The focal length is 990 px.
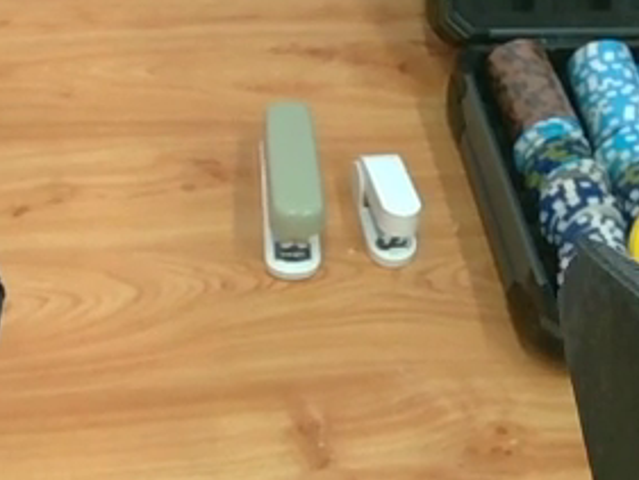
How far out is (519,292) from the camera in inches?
19.96

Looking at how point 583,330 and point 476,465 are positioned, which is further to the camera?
point 476,465

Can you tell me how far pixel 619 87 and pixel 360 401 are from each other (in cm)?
24.2

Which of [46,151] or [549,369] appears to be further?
[46,151]

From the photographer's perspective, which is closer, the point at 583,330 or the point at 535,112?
the point at 583,330

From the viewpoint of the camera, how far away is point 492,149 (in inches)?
21.46

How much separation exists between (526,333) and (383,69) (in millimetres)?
224

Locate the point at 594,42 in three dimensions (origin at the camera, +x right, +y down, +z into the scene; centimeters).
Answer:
(16.8, -12.2, 59.8)

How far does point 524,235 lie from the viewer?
0.51 metres

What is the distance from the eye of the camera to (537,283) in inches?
19.08

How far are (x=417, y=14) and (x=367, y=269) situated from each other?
0.24m

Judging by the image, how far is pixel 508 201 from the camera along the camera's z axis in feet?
1.72

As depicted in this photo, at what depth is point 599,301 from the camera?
0.14 metres

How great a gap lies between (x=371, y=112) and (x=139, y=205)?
162 millimetres

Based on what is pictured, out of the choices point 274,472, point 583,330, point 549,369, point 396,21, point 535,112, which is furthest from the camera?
point 396,21

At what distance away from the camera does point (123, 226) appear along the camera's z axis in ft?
1.79

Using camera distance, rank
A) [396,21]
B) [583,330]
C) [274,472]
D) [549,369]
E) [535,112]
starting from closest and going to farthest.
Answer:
[583,330], [274,472], [549,369], [535,112], [396,21]

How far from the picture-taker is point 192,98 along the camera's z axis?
0.62m

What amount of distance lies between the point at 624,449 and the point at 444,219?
44.6cm

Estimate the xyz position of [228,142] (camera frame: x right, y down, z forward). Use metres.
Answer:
(-0.056, -0.060, 0.595)

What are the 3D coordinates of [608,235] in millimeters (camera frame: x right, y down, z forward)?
(147, -3, 507)

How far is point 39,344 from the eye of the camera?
49.2 cm

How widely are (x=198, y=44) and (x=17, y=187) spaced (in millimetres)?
167
